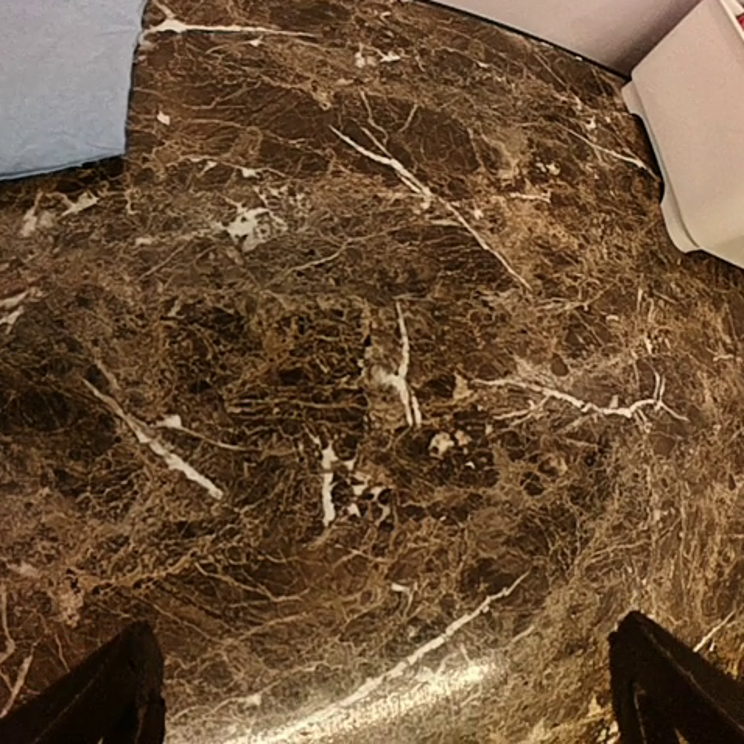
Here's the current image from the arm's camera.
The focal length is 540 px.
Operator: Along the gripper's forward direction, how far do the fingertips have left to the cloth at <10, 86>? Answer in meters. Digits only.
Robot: 0.175
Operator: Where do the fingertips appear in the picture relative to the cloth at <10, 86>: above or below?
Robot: below
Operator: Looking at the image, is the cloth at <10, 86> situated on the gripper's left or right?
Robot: left
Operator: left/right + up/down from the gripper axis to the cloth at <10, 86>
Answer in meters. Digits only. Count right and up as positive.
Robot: -0.187, 0.138
